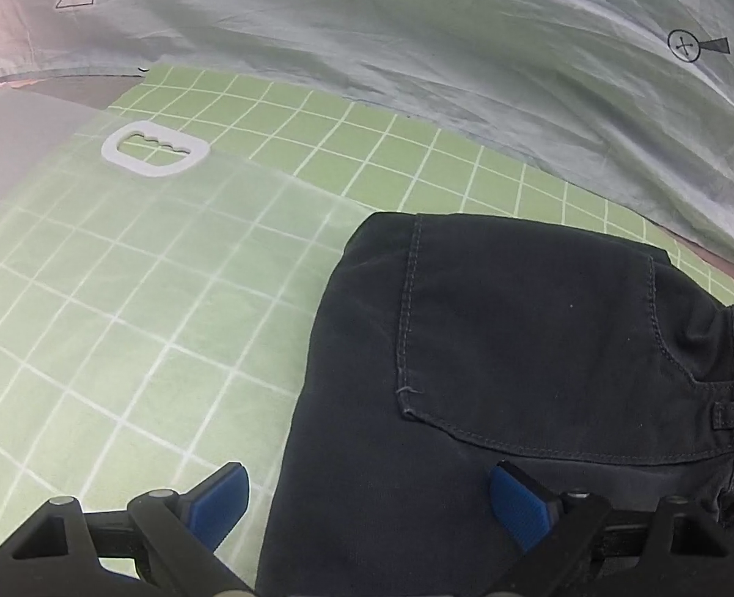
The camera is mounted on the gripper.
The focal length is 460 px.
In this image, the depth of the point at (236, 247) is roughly two hundred sixty-three millimetres.
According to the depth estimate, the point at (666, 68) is two hundred fifty-eight millimetres from the camera.
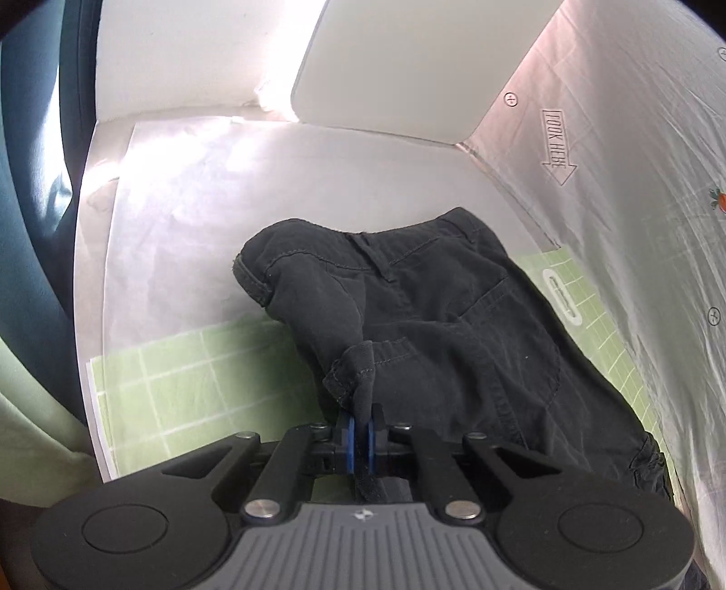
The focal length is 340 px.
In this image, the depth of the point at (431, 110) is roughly four hundred eighty-six millimetres.
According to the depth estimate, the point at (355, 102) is four hundred twenty-four millimetres from the camera.
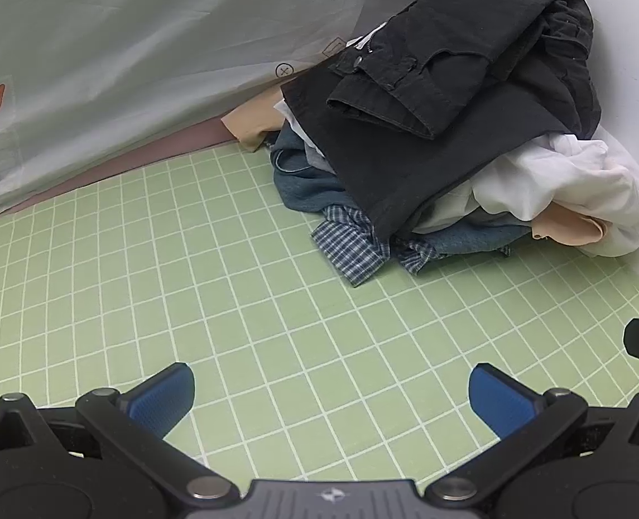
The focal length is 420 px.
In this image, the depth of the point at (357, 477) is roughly three hundred twenty millimetres.
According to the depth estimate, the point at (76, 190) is five hundred seventy-one millimetres from the camera.
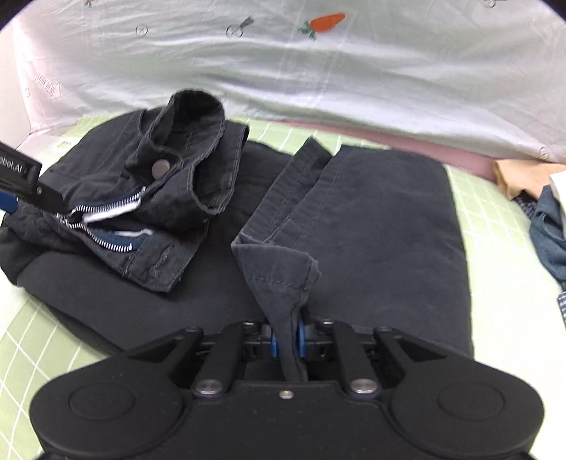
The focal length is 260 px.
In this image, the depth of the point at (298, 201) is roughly two hundred forty-five millimetres.
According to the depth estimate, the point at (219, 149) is two hundred twenty millimetres from the camera.
